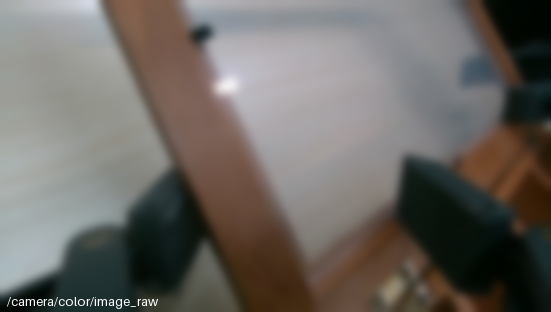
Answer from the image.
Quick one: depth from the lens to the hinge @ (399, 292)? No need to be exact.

About 8 cm from the camera.

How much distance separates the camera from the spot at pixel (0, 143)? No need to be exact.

11 cm, roughly.

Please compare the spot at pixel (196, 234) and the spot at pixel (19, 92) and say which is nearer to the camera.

The nearer one is the spot at pixel (196, 234).

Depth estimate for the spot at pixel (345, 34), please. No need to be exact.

Looks like 25 cm.

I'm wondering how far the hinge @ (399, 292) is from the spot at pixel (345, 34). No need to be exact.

It's about 23 cm.

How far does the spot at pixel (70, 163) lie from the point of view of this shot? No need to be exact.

The camera is 11 cm from the spot at pixel (70, 163).

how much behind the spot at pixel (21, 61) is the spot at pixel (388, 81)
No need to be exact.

13 cm farther.

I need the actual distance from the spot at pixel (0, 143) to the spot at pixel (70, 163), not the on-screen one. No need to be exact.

I get 2 cm.

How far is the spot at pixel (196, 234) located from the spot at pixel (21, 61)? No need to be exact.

I get 12 cm.

